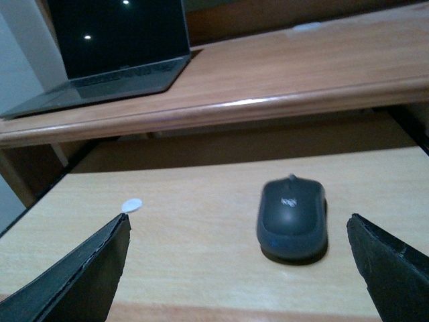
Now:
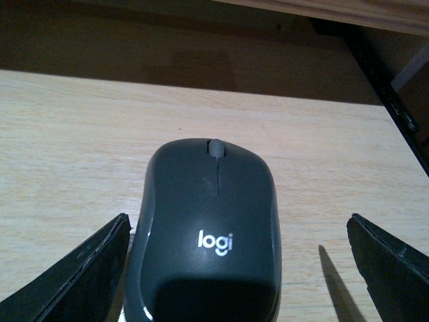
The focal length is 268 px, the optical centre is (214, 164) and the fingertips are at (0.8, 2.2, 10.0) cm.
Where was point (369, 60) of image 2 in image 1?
[407, 121]
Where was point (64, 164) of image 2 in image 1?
[224, 198]
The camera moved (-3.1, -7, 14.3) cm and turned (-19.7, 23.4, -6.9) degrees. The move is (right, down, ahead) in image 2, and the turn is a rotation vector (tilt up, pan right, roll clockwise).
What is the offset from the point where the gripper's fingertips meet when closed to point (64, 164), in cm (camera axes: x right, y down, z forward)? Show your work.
In image 1: (224, 198)
Lens distortion: small
Corrected for the turn = (224, 198) rotated by (19.7, -23.4, 6.9) degrees = (109, 96)
Shift in y = 96 - 164 = -68 px
Pixels from centre = 96 - 164 = -68 px
Depth = (focal length * move down - pixels from centre * move ahead) / shift = (268 * (-7) - (-68) * 14.3) / (-68) = (-1876 - (-972.4)) / (-68) = -903.6 / (-68) = 13.3 cm
Right of the camera = (x - centre x) * depth / focal length = (64 - 214) * 13.3 / 268 = -7.4 cm
Down from the camera = (y - centre y) * depth / focal length = (164 - 164) * 13.3 / 268 = 0.0 cm
From the fingertips = (right, down, depth) - fingertips = (-7.4, 0.0, 13.3) - (0.8, 2.2, 10.0) = (-8.2, -2.2, 3.3) cm
Between the fingers? no
